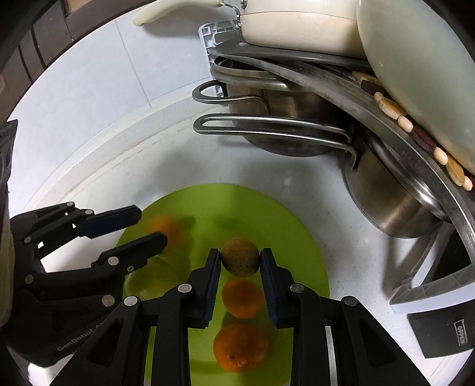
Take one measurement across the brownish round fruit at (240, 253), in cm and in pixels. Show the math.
Real size ≈ 2.6 cm
Edge pixels: (240, 237), (240, 276)
Apparent size = 276 - 237 = 39 px
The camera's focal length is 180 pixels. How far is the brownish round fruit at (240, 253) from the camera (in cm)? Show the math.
Distance from the camera = focal length · real size / apparent size = 180 · 2.6 / 39 = 12.0 cm
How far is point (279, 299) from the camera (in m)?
0.073
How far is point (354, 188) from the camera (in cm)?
17.1
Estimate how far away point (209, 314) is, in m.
0.071
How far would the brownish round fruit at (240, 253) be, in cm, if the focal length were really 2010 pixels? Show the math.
Distance from the camera = focal length · real size / apparent size = 2010 · 2.6 / 39 = 134.0 cm
